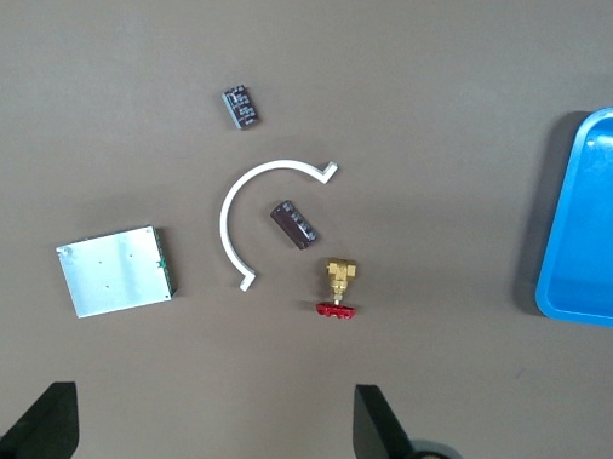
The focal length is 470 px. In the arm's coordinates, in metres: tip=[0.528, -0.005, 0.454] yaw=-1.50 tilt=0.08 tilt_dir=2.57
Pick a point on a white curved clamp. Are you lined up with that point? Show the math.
White curved clamp: pixel (322, 176)
Spot straight below the gripper: (254, 226)
Gap right in the image ≈ 0.087 m
Gap up in the image ≈ 0.064 m
Image right, in the arm's axes = (cos(yaw), sin(yaw)) = (cos(-1.50), sin(-1.50)) = (0.071, -0.997)
Image up, in the arm's axes = (-sin(yaw), cos(yaw)) = (0.997, 0.071)
Move = gap right · image right + gap up · image up = 0.087 · (0.071, -0.997) + 0.064 · (0.997, 0.071) = (0.070, -0.082) m
Target = tip + move = (0.528, -0.005) + (0.070, -0.082) = (0.598, -0.087) m
Length of the move = √(0.070² + (-0.082)²) = 0.108 m
Lined up (within 0.02 m)? 0.108 ≥ 0.02, so no
